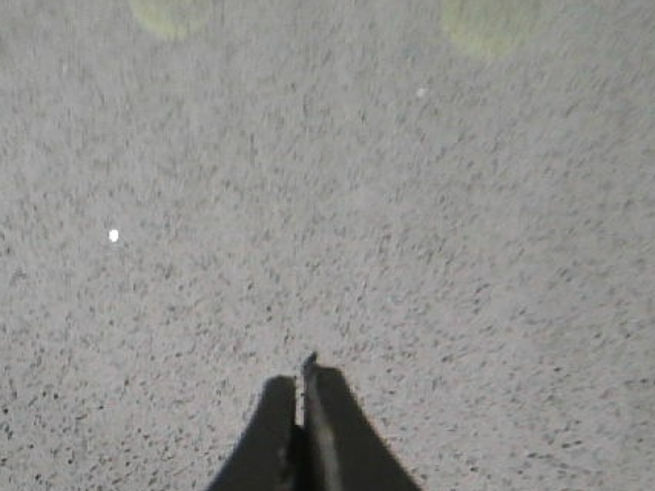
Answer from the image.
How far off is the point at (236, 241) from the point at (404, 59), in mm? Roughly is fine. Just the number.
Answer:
168
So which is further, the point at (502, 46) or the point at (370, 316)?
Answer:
point at (502, 46)
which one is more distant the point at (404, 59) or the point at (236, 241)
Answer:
point at (404, 59)
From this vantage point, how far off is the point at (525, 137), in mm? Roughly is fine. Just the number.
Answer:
406
